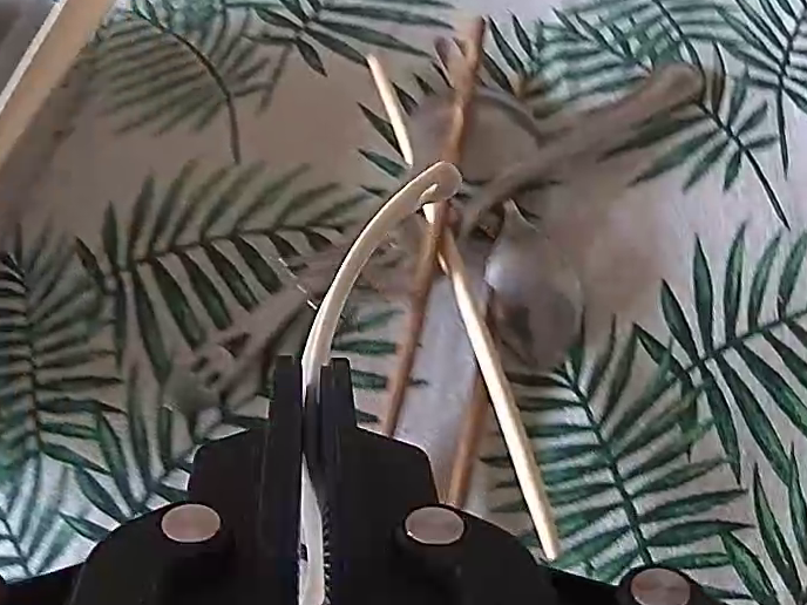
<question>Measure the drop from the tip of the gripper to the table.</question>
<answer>The tips are 9.0 centimetres up.</answer>
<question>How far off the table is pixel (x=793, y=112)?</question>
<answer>It's 0.0 centimetres up.</answer>
